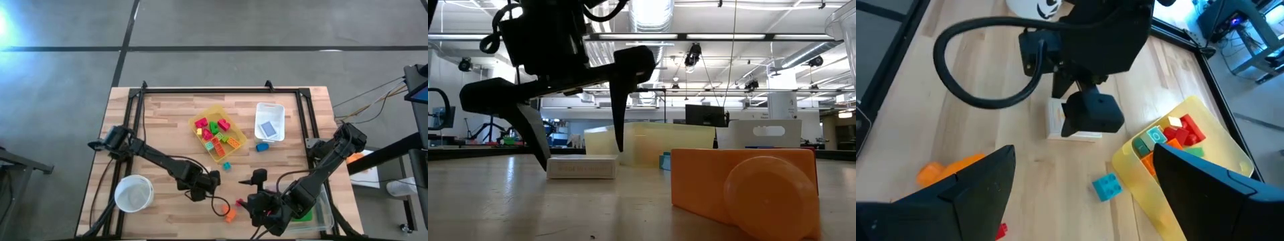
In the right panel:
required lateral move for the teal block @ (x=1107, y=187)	right
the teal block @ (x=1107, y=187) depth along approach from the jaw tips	0.172 meters
